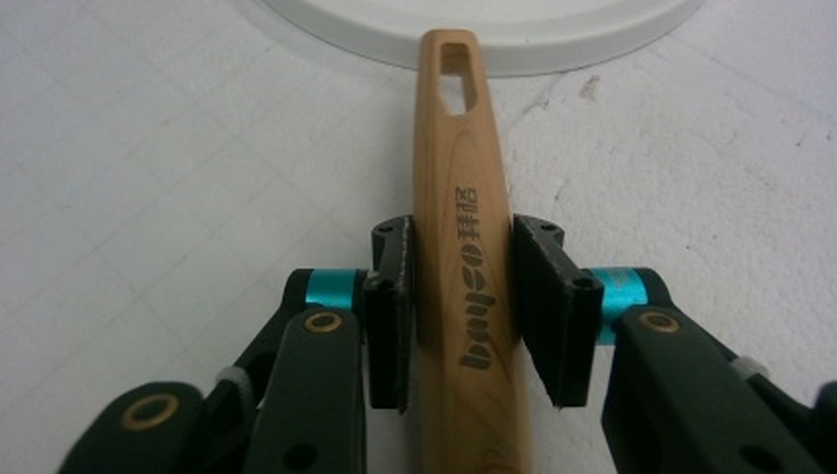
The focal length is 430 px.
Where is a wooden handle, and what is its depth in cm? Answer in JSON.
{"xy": [472, 384], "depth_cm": 7.3}
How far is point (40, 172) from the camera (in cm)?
12.2
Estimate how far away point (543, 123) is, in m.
0.131
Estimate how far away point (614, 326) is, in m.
0.073
